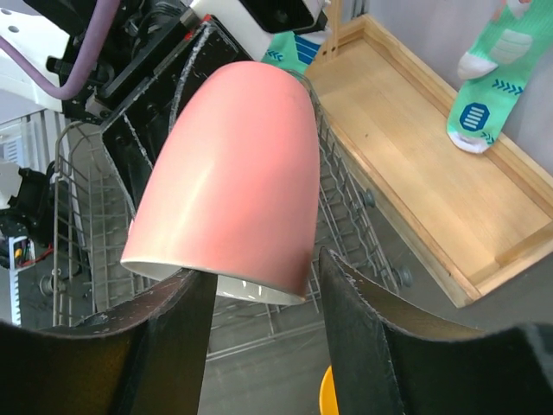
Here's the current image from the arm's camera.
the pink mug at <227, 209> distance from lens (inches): 4.8
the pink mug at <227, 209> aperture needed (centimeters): 7.1
